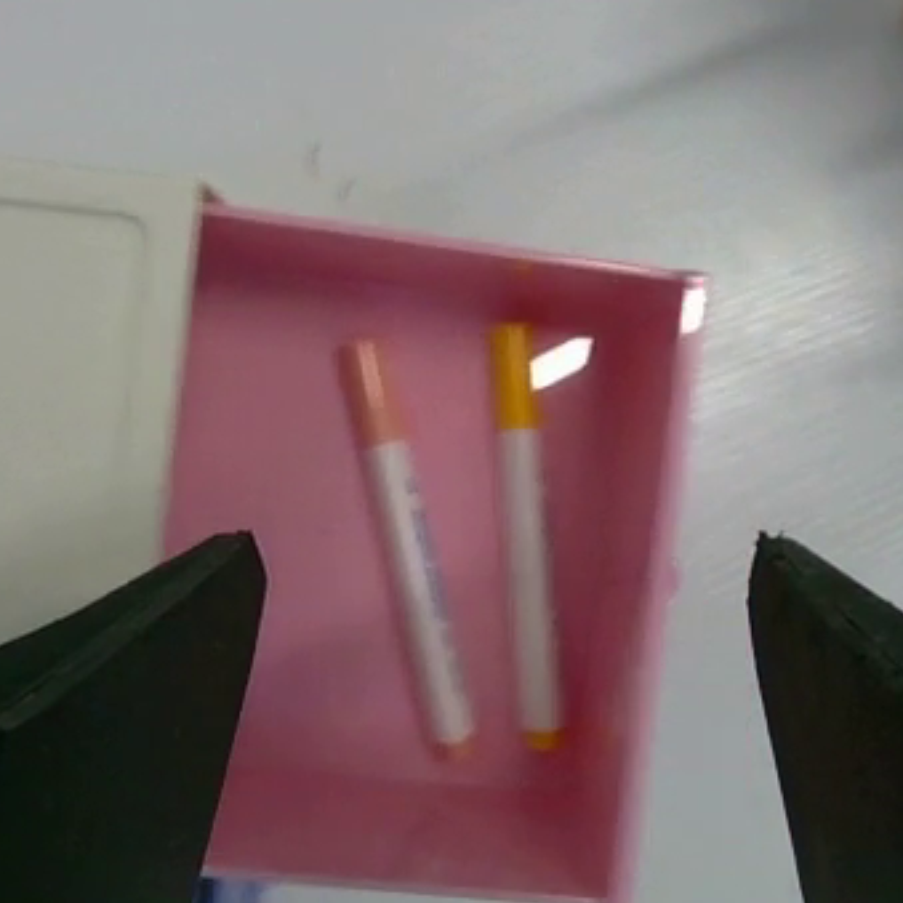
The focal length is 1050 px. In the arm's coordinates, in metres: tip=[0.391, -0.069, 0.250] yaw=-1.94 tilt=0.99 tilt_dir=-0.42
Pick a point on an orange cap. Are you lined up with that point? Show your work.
Orange cap: pixel (376, 416)
Spot straight below the gripper: (481, 554)
Gap right in the picture: about -0.029 m
Gap up in the picture: about 0.038 m
Picture right, in the arm's axes = (cos(yaw), sin(yaw)) = (cos(-1.94), sin(-1.94)) = (-0.361, -0.933)
Picture up, in the arm's axes = (-sin(yaw), cos(yaw)) = (0.933, -0.361)
Move = gap right * picture right + gap up * picture up = -0.029 * (-0.361, -0.933) + 0.038 * (0.933, -0.361) = (0.046, 0.013) m
Goal = tip + move = (0.391, -0.069) + (0.046, 0.013) = (0.437, -0.056) m
Distance to move = sqrt(0.046^2 + 0.013^2) = 0.048 m
Lined up (within 0.02 m)? 0.048 >= 0.02, so no
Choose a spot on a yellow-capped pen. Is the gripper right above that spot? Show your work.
Yellow-capped pen: pixel (512, 342)
Spot straight below the gripper: (481, 554)
Gap right in the picture: about 0.009 m
Gap up in the picture: about 0.059 m
Picture right, in the arm's axes = (cos(yaw), sin(yaw)) = (cos(-1.94), sin(-1.94)) = (-0.361, -0.933)
Picture up, in the arm's axes = (-sin(yaw), cos(yaw)) = (0.933, -0.361)
Move = gap right * picture right + gap up * picture up = 0.009 * (-0.361, -0.933) + 0.059 * (0.933, -0.361) = (0.052, -0.030) m
Goal = tip + move = (0.391, -0.069) + (0.052, -0.030) = (0.443, -0.099) m
Distance to move = sqrt(0.052^2 + (-0.030)^2) = 0.060 m
Lined up (within 0.02 m)? 0.060 >= 0.02, so no
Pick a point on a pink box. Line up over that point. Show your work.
Pink box: pixel (339, 800)
Spot straight below the gripper: (481, 554)
Gap right in the picture: about -0.038 m
Gap up in the picture: about -0.065 m
Picture right, in the arm's axes = (cos(yaw), sin(yaw)) = (cos(-1.94), sin(-1.94)) = (-0.361, -0.933)
Picture up, in the arm's axes = (-sin(yaw), cos(yaw)) = (0.933, -0.361)
Move = gap right * picture right + gap up * picture up = -0.038 * (-0.361, -0.933) + (-0.065) * (0.933, -0.361) = (-0.047, 0.059) m
Goal = tip + move = (0.391, -0.069) + (-0.047, 0.059) = (0.344, -0.010) m
Distance to move = sqrt((-0.047)^2 + 0.059^2) = 0.075 m
Lined up before moving (within 0.02 m)? 0.075 >= 0.02, so no
